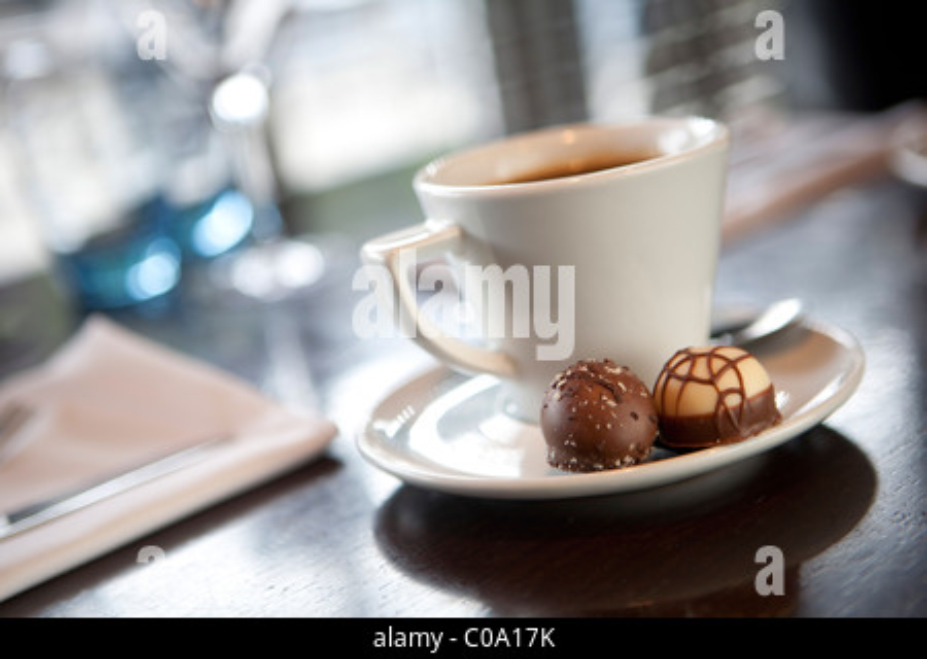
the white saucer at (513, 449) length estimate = 0.138 m
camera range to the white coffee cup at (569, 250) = 0.428 m
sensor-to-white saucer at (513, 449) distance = 0.435 m
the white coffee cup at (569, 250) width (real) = 0.095 m
